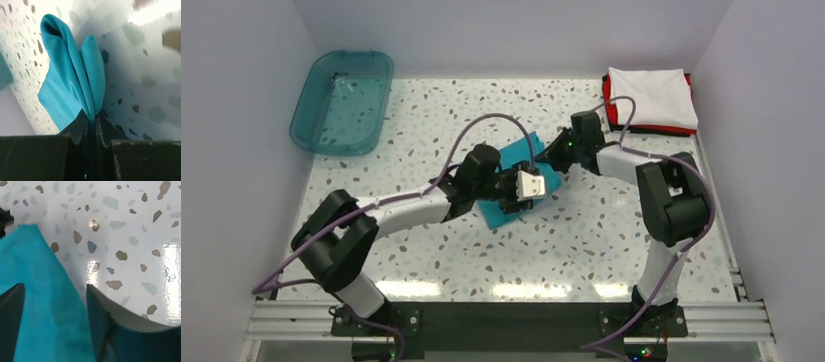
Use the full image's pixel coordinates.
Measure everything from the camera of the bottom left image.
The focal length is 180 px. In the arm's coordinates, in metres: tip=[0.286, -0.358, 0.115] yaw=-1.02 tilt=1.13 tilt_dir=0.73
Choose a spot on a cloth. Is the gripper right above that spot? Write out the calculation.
Cloth: at (48, 298)
Spot straight below the gripper: (80, 293)
Gap right in the image ≈ -0.038 m
Gap up in the image ≈ -0.006 m
Image right, in the arm's axes = (cos(yaw), sin(yaw)) = (cos(-1.02), sin(-1.02)) = (0.523, -0.852)
Image up, in the arm's axes = (-sin(yaw), cos(yaw)) = (0.852, 0.523)
Move = gap right × image right + gap up × image up = -0.038 × (0.523, -0.852) + (-0.006) × (0.852, 0.523) = (-0.025, 0.029) m
New position = tip + move = (0.286, -0.358) + (-0.025, 0.029) = (0.261, -0.329) m
Length of the move = √((-0.025)² + 0.029²) = 0.038 m
Lined up (within 0.02 m)? 0.038 ≥ 0.02, so no
